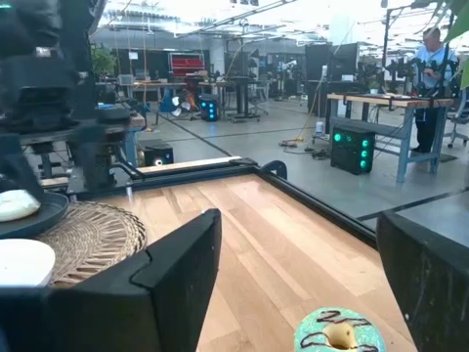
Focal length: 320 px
How far is the green donut at [338, 333] displaced sideways from the gripper fingers? Measure in inches.
right by 2.1

Using the camera on my hand, how far up or down is the green donut at [338, 333] from where I point? Measure in inches.
down by 7.3

How far in front of the end effector tip, along its axis, is the green donut at [338, 333]? Measure in inches. Just the number.
5.0

